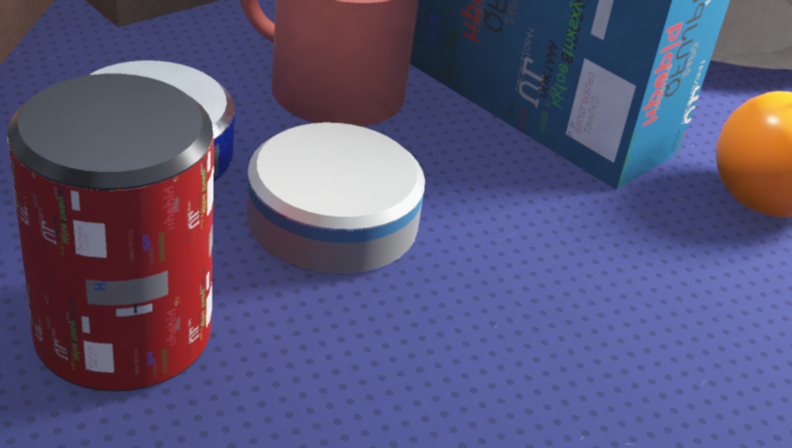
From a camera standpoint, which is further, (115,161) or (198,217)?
(198,217)

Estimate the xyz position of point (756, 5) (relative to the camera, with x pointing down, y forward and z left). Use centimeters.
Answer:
(-15.9, 80.0, -26.1)

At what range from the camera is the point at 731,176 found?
58.0cm

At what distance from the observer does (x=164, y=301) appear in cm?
42.4

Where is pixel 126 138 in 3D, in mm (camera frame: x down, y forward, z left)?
(-31, 399, 97)

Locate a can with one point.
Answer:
[333,198]

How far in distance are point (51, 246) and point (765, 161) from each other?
0.355 meters

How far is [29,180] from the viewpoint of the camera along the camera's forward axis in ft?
1.276

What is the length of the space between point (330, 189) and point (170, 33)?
8.81 inches

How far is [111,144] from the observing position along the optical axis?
0.395m

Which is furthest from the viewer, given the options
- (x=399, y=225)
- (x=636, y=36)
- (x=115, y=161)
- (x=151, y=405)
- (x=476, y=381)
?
(x=636, y=36)

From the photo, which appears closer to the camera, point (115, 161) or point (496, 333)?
point (115, 161)

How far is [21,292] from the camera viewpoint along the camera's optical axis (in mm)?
488

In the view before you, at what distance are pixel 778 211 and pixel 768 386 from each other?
12.0cm

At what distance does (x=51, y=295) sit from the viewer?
0.418 metres

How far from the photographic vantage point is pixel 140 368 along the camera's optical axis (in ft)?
1.439

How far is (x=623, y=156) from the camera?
1.932 feet

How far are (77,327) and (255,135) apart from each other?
20.7cm
